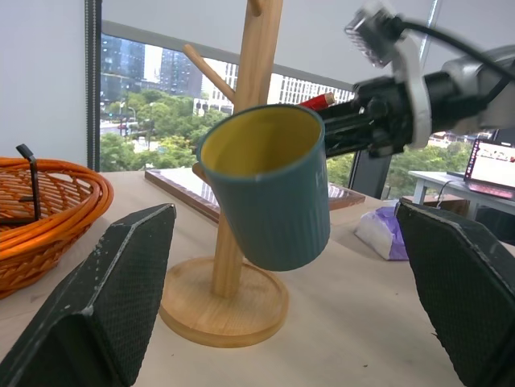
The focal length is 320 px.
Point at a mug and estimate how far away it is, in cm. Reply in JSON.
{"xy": [261, 210], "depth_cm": 18.9}
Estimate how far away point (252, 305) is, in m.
0.27
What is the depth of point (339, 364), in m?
0.23
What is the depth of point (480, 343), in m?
0.06
